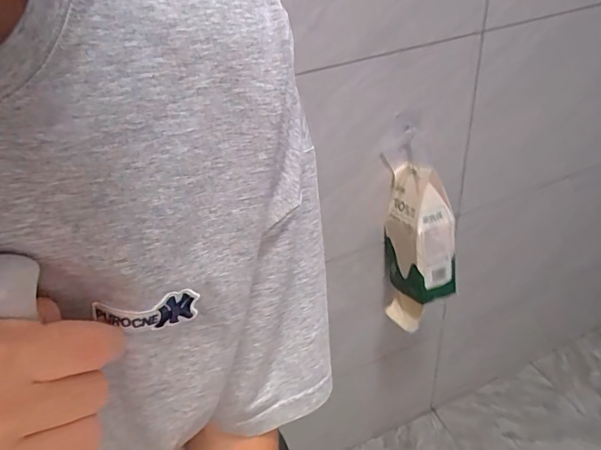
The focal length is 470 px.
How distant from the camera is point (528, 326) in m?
1.769

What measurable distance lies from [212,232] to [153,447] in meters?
0.151

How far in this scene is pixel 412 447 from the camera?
1428mm

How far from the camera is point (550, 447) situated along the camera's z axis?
1.441 meters

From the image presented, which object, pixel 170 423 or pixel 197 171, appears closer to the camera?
pixel 197 171

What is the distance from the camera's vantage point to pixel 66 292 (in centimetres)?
22.4

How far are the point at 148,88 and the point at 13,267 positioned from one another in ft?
0.314

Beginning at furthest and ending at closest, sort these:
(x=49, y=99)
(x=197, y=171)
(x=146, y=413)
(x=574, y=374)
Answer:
(x=574, y=374)
(x=146, y=413)
(x=197, y=171)
(x=49, y=99)

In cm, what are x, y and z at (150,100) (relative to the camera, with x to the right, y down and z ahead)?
(-6.9, -5.7, 21.7)

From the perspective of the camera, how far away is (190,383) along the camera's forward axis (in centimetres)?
28.3

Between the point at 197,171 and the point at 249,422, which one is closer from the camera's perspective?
the point at 197,171

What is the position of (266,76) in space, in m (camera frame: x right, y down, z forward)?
(-0.017, -0.074, 0.236)

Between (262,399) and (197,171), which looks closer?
(197,171)

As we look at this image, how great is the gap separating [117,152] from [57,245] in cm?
4.8

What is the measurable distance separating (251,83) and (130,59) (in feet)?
0.184

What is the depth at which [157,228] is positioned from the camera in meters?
0.229

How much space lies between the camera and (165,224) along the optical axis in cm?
23.0

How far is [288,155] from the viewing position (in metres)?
0.277

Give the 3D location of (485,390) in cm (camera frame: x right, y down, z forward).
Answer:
(63.2, 56.6, 160.4)

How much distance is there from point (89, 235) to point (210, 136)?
0.073 meters

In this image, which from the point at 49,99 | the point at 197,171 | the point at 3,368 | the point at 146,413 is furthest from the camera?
the point at 146,413

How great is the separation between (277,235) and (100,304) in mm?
108

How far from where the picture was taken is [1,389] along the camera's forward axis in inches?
6.57
